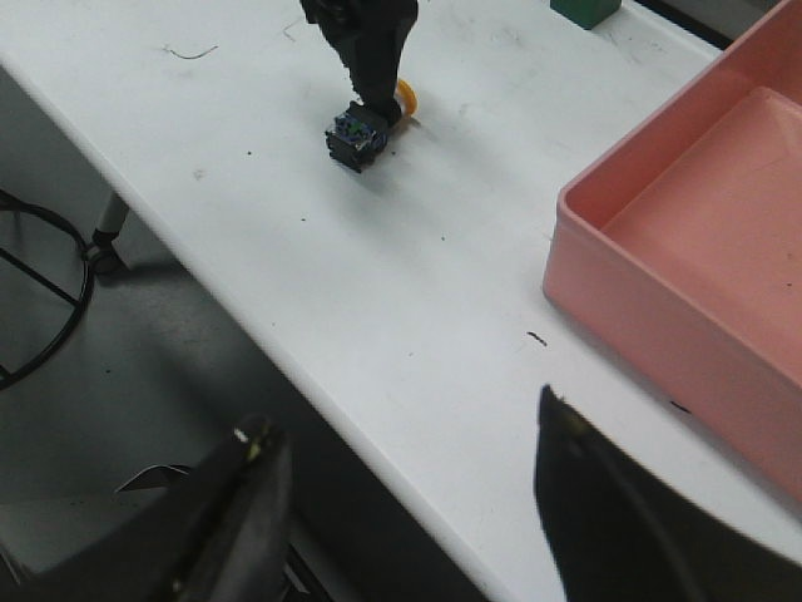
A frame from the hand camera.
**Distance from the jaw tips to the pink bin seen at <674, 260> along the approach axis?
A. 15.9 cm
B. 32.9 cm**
B. 32.9 cm

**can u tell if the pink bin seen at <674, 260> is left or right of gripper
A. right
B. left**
A. right

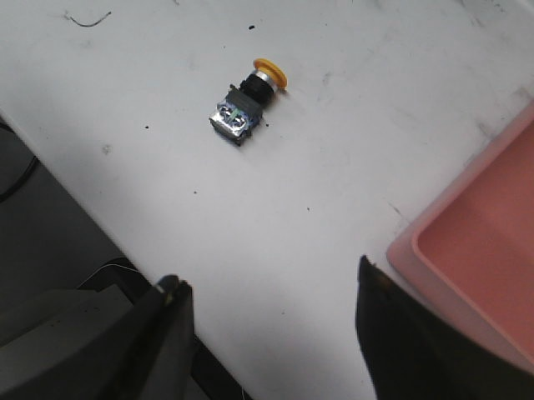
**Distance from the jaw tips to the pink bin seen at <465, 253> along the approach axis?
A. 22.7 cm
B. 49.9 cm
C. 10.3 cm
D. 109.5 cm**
A. 22.7 cm

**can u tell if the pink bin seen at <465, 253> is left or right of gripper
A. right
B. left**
A. right

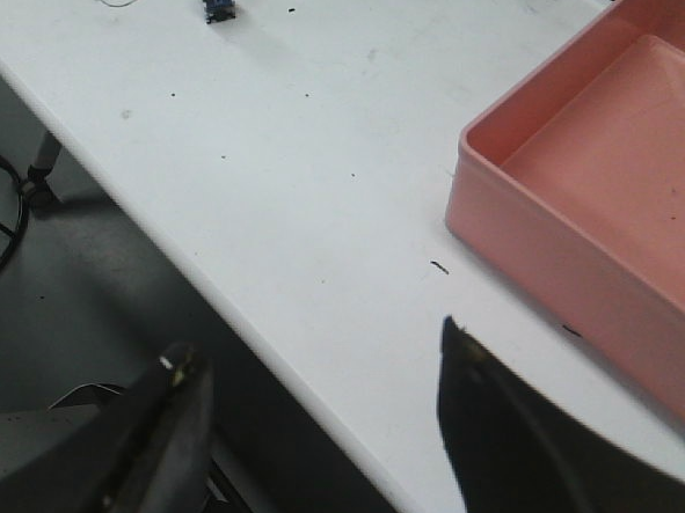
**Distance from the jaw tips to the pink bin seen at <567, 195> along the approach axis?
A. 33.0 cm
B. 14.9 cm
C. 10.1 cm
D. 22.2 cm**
A. 33.0 cm

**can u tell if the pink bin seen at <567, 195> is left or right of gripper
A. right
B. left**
A. right

